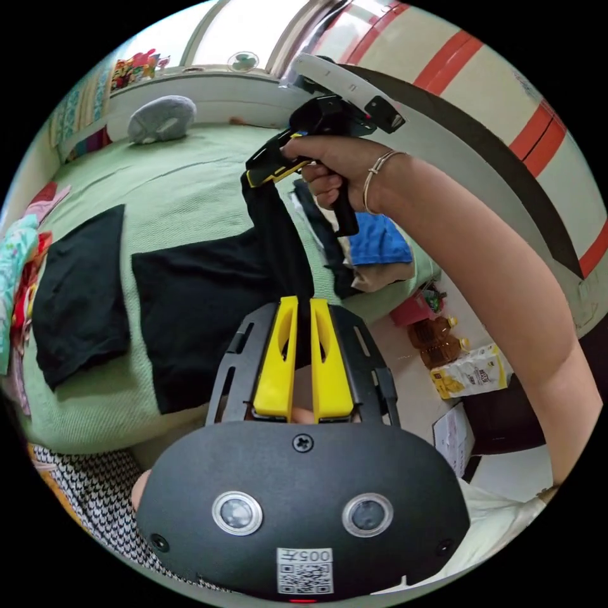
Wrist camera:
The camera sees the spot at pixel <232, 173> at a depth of 56.6 centimeters.
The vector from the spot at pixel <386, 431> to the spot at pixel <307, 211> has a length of 60.2 centimeters.
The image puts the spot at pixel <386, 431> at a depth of 4.9 centimeters.
